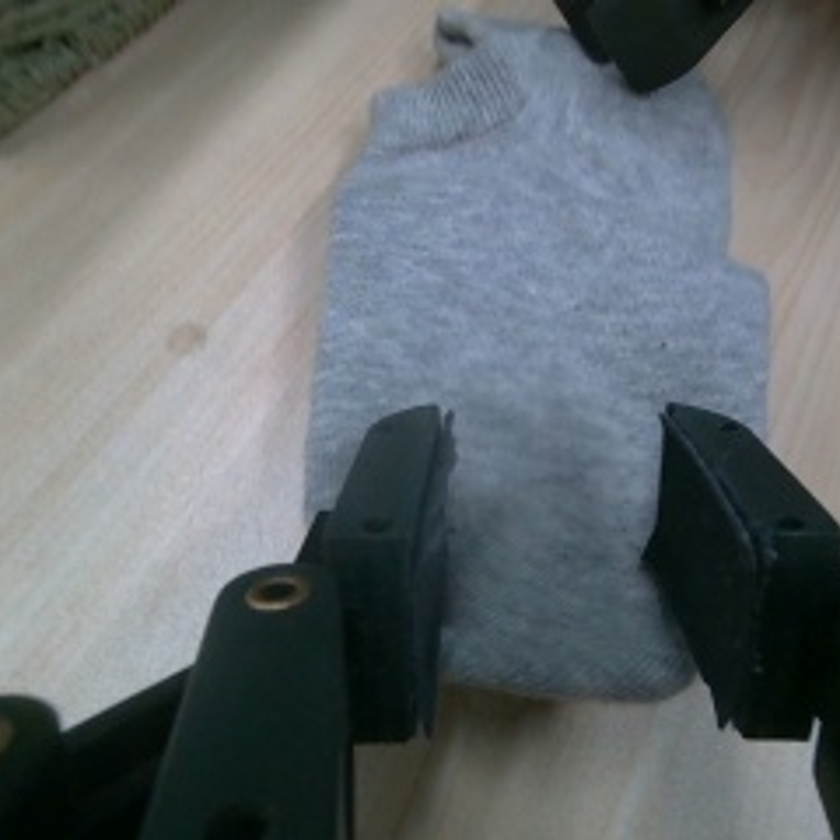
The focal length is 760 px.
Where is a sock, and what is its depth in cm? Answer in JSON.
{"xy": [544, 330], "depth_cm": 11.4}
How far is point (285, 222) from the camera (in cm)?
13.9
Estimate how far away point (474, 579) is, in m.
0.093
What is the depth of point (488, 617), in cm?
9.1
